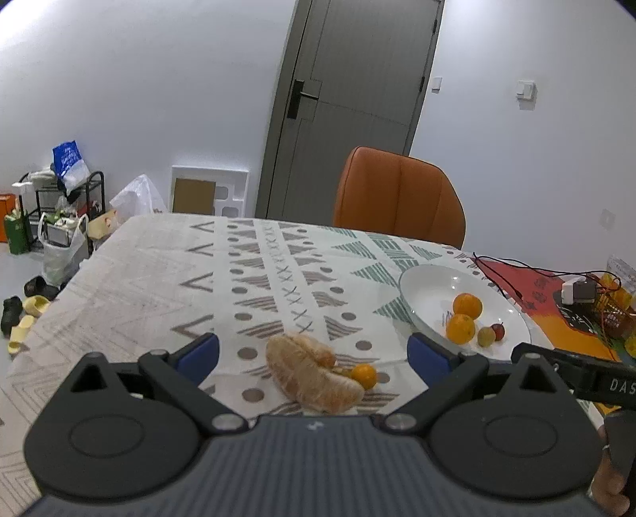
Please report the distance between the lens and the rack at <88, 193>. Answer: 125.5 cm
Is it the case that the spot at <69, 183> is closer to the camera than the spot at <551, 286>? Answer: no
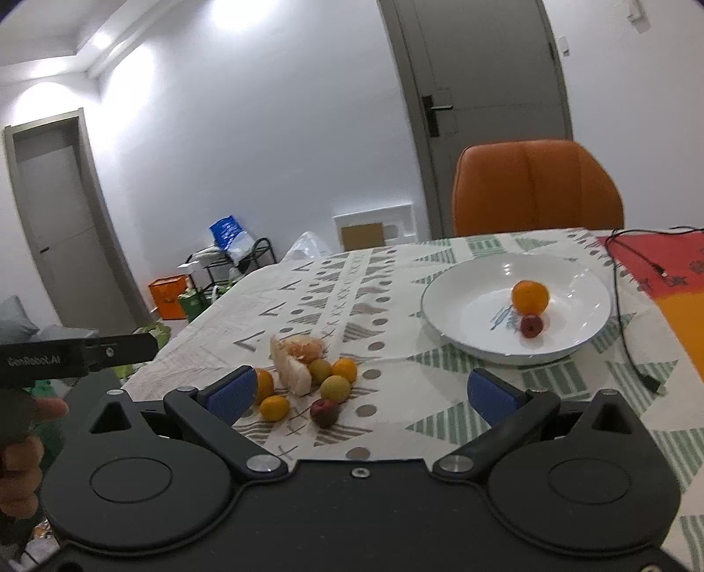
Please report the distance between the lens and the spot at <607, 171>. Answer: 109.1 cm
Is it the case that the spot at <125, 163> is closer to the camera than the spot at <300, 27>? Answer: no
